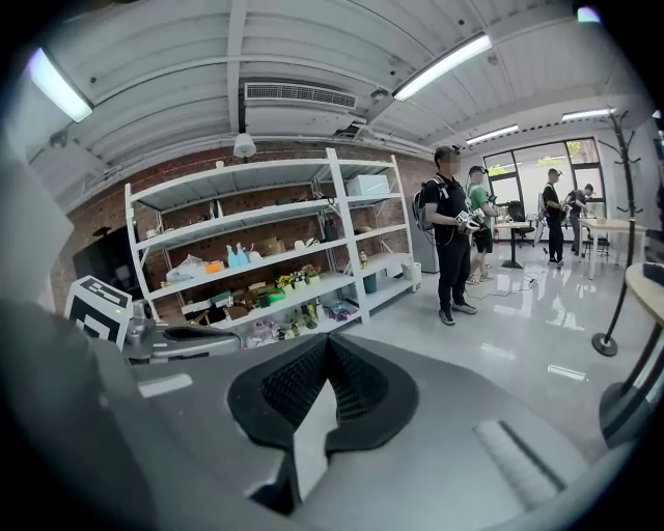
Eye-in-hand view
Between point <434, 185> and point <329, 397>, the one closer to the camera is point <329, 397>.
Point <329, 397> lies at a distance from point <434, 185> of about 6.3 feet.
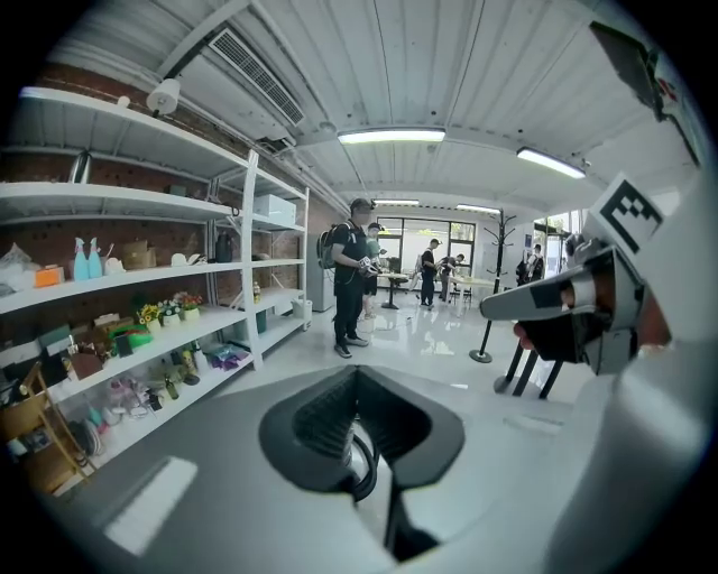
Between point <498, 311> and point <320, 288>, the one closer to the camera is point <498, 311>.
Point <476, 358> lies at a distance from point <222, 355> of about 8.4 feet.
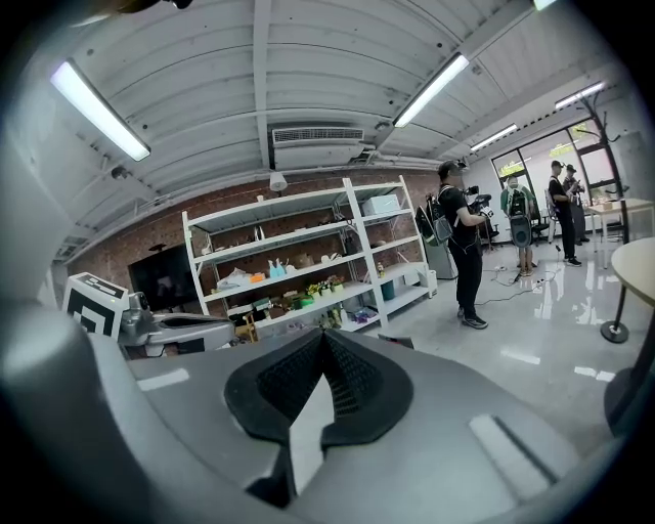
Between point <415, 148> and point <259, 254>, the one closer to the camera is point <259, 254>.
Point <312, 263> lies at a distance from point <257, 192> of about 4.6 feet.
